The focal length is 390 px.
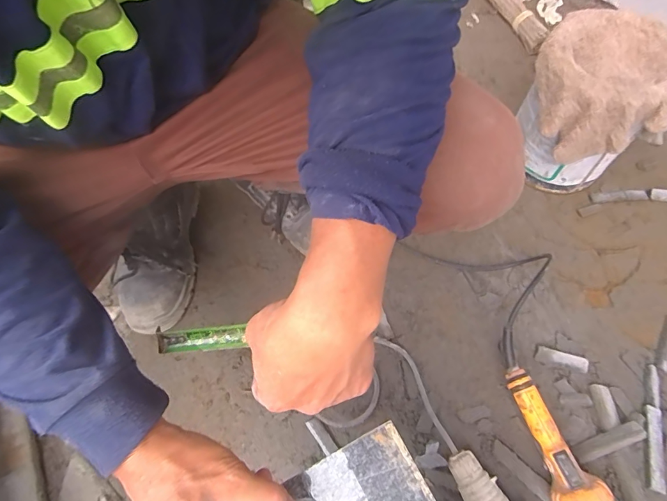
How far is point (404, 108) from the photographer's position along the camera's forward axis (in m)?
0.235

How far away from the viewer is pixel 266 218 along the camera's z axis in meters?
0.628

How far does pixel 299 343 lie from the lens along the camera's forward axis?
0.789 feet

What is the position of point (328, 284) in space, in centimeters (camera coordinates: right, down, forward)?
(-0.3, 2.0, 23.5)

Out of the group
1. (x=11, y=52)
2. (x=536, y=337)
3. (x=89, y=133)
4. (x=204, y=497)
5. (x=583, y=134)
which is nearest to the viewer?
(x=11, y=52)

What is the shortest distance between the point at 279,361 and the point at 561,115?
0.490 metres

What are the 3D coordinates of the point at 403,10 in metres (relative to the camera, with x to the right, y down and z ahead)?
(0.041, -0.139, 0.225)

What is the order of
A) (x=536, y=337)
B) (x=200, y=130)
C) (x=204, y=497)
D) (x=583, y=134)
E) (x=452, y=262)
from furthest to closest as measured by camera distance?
1. (x=452, y=262)
2. (x=536, y=337)
3. (x=583, y=134)
4. (x=200, y=130)
5. (x=204, y=497)

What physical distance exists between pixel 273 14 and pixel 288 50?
67 mm

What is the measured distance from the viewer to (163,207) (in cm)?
59.3

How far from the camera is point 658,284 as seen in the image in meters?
0.585

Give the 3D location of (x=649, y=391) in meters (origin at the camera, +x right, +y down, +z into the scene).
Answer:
(0.429, 0.191, 0.526)

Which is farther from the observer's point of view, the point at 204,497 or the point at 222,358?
the point at 222,358

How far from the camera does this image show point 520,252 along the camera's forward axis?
2.007ft

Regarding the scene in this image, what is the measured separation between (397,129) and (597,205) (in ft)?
1.828

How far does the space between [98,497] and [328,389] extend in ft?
1.524

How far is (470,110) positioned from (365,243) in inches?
5.41

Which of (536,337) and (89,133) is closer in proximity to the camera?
(89,133)

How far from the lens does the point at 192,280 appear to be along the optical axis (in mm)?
637

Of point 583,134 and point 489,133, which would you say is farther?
point 583,134

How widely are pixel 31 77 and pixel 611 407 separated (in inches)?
27.22

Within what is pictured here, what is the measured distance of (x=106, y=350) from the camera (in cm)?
29.4

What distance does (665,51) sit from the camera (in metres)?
0.512
